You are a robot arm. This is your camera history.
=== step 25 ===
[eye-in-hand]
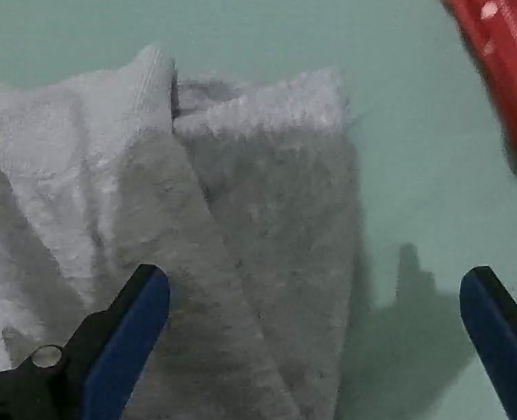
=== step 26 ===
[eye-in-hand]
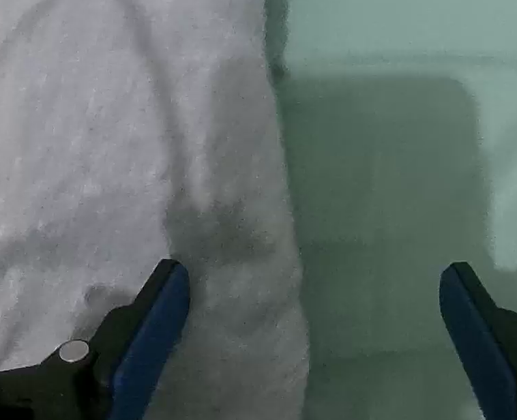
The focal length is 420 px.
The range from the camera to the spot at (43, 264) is 13.0 cm.
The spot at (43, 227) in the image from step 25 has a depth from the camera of 15.4 cm.
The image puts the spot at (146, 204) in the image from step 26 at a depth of 12.4 cm.
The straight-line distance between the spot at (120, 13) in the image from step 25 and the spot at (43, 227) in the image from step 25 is 16.3 cm.
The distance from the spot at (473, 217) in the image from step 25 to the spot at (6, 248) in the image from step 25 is 19.6 cm.
